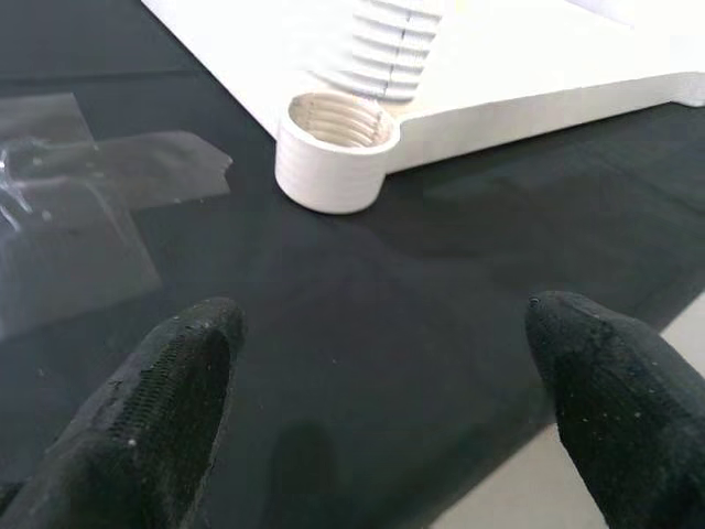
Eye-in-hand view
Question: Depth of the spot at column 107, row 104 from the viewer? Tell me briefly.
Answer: About 26.2 centimetres from the camera.

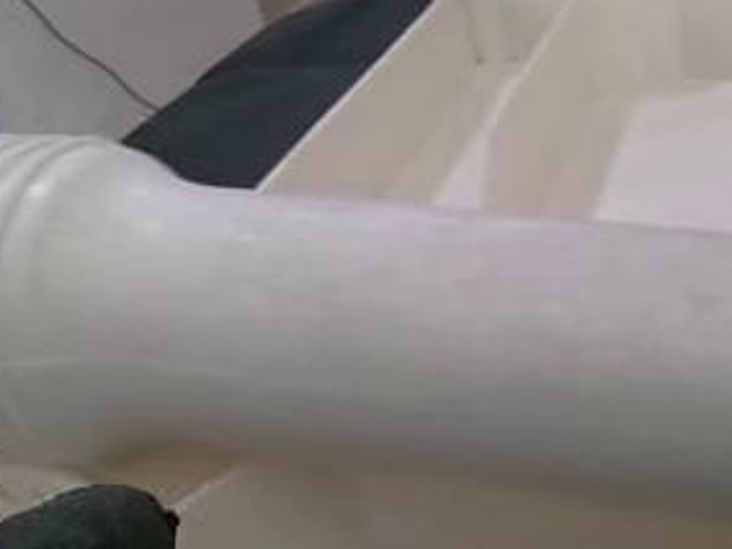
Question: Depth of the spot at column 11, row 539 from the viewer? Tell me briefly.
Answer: About 8.0 centimetres from the camera.

